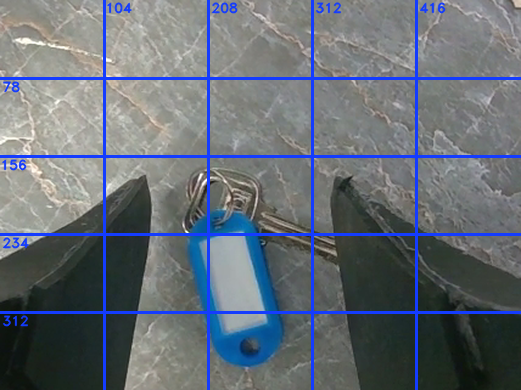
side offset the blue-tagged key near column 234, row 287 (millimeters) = 2 left
